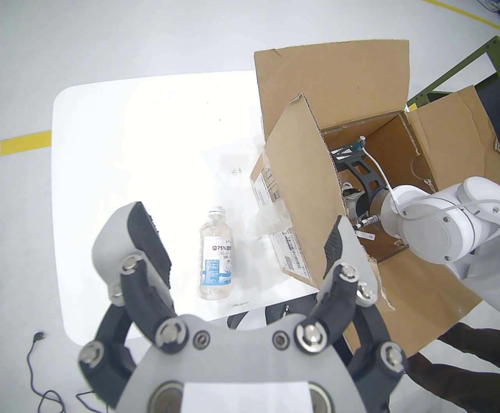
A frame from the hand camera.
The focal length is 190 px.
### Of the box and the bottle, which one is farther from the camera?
the bottle

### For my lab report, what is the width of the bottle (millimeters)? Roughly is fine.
61 mm

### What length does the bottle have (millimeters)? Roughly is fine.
186 mm

